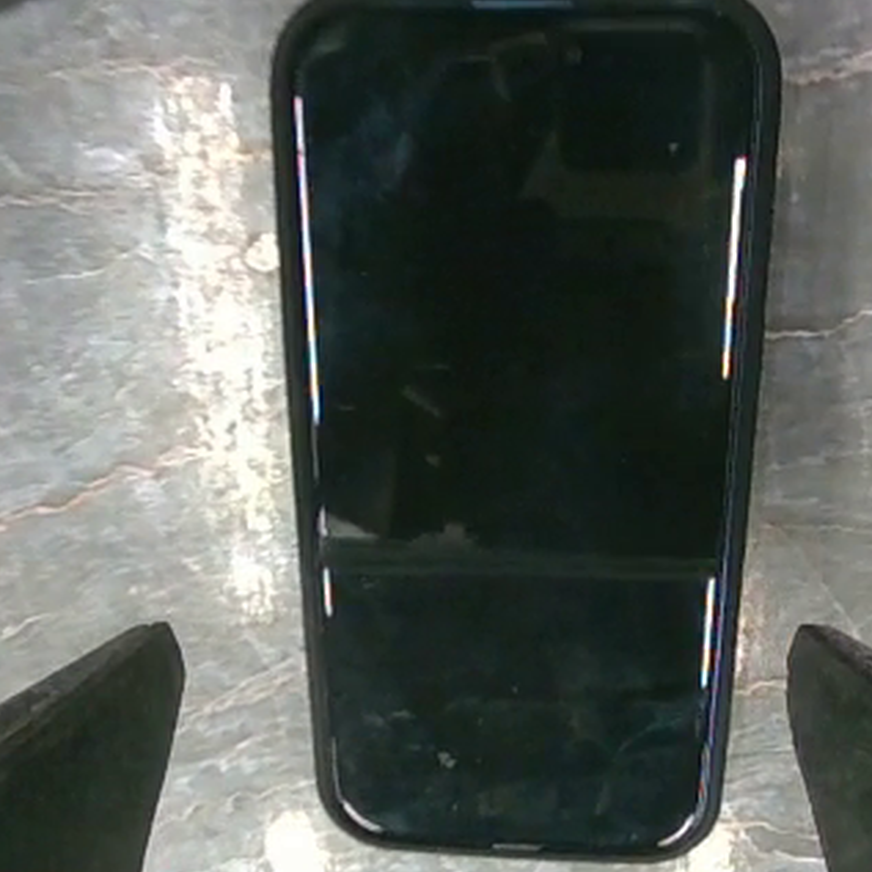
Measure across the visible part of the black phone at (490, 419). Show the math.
Real span ≈ 7.6 cm
Edge pixels: (290, 419), (757, 419)
Span in pixels = 757 - 290 = 467 px
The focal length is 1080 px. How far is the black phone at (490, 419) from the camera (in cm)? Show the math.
Distance = focal length * real span / span in pixels = 1080 * 7.6 / 467 = 17.6 cm
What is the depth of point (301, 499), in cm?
18.3
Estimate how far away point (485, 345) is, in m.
0.172
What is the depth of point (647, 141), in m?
0.158
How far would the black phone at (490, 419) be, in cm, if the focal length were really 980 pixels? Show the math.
Distance = focal length * real span / span in pixels = 980 * 7.6 / 467 = 15.9 cm
